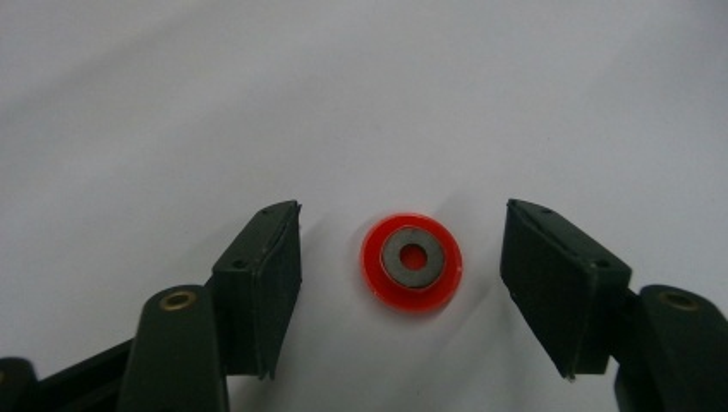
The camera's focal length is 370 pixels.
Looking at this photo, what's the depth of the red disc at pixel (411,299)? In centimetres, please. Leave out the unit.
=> 10.5
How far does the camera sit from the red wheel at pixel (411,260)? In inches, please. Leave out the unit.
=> 4.3
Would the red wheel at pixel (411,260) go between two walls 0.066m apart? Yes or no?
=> yes
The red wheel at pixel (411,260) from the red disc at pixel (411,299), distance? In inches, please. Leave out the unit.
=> 0.4
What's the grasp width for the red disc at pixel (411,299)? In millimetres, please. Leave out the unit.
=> 29
